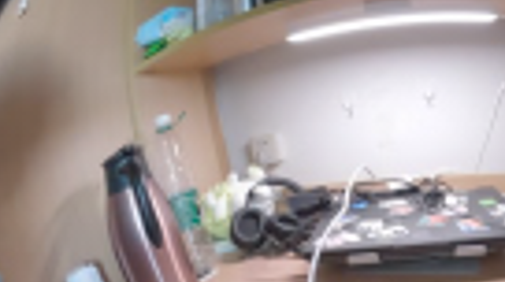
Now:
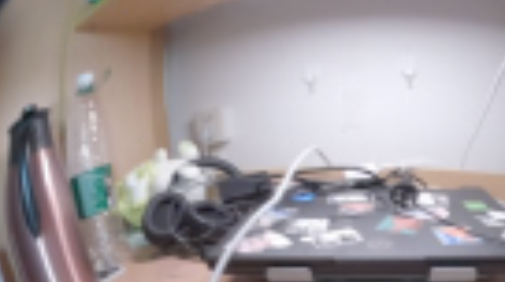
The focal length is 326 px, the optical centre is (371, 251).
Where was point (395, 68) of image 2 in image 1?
[417, 92]
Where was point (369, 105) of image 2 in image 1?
[399, 124]
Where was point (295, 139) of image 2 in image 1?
[340, 156]
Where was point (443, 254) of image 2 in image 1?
[464, 237]
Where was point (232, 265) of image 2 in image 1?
[322, 256]
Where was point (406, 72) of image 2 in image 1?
[426, 94]
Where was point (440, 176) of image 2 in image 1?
[460, 179]
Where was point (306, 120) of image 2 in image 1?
[348, 140]
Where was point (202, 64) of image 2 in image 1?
[250, 96]
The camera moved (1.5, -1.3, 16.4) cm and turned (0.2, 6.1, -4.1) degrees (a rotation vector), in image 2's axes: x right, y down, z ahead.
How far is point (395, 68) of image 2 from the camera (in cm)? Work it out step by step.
Match in image 1: (417, 92)
Lens distortion: too large to triangulate
Estimated depth ≈ 62.4 cm
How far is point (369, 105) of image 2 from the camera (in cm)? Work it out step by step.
Match in image 1: (399, 124)
Lens distortion: too large to triangulate
Estimated depth ≈ 66.5 cm
